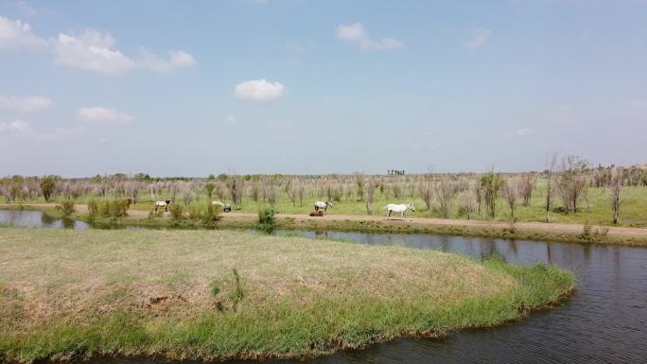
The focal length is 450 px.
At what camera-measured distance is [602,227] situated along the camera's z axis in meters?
29.2

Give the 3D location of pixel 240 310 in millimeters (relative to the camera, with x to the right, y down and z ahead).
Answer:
(-2246, 3490, 12211)

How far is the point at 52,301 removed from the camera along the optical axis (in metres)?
12.2

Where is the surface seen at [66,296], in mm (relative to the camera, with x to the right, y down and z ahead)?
(-7084, 3157, 12414)

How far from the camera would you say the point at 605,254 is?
23375 mm

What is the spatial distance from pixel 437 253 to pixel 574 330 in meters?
6.29

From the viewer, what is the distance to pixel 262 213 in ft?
118

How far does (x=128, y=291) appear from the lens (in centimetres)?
1269

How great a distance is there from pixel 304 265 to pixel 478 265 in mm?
6782

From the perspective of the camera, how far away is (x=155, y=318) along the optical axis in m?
12.0

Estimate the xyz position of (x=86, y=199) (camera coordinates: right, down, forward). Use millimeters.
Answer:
(-35833, 2575, 68062)

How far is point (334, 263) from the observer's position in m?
15.6

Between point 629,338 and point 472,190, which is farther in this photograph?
point 472,190

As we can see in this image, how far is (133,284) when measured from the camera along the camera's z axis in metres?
13.0

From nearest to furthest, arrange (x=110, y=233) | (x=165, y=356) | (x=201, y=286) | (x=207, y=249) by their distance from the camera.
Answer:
1. (x=165, y=356)
2. (x=201, y=286)
3. (x=207, y=249)
4. (x=110, y=233)

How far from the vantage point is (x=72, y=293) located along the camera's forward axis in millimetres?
12523

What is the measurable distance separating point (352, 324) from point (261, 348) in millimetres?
2427

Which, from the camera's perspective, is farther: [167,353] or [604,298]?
[604,298]

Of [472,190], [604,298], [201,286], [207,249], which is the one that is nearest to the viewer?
[201,286]

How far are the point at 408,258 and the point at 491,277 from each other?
300 cm

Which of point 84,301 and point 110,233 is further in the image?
point 110,233

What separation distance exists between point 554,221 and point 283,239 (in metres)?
23.4

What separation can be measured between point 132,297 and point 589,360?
1183 cm
